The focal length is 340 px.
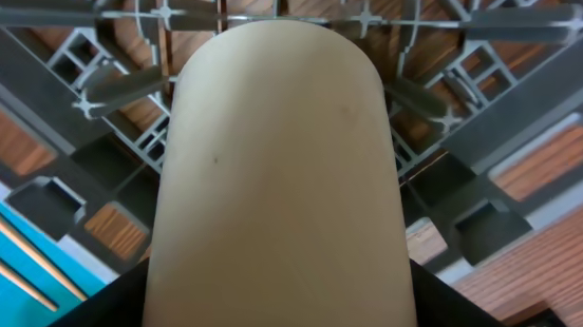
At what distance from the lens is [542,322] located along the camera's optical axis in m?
0.293

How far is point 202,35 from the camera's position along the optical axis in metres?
0.214

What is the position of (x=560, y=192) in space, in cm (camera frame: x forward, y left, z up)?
(14.4, -11.0, -1.2)

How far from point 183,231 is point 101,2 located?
194 mm

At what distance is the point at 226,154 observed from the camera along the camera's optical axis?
0.073 m

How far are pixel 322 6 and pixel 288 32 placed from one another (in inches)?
5.35

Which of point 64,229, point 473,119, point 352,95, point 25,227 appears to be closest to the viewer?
point 352,95

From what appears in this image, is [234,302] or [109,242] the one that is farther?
[109,242]

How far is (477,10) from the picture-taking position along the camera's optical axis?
19.1 centimetres

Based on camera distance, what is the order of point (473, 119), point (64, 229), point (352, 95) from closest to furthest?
point (352, 95)
point (64, 229)
point (473, 119)

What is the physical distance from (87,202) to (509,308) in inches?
12.98

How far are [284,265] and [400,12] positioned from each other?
0.189 meters

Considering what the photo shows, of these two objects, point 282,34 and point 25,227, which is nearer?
point 282,34

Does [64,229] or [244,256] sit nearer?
[244,256]

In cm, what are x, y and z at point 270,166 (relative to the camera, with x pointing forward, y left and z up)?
(7.0, 0.4, -0.1)

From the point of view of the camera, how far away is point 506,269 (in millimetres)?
282

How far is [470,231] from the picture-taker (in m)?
0.160

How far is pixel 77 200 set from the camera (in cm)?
17.3

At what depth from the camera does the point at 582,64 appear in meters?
0.175

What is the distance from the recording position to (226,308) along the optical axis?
0.199 feet

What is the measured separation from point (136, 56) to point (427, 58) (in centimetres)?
18.6

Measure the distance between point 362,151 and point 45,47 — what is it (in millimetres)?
238

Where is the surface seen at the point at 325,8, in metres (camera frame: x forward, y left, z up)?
(0.207, -0.021, 0.095)
